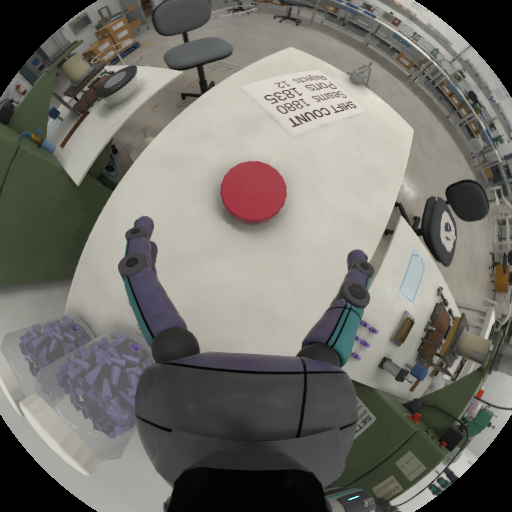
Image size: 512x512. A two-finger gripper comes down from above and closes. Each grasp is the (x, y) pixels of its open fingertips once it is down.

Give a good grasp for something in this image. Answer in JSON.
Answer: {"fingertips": [[218, 189], [288, 201]]}

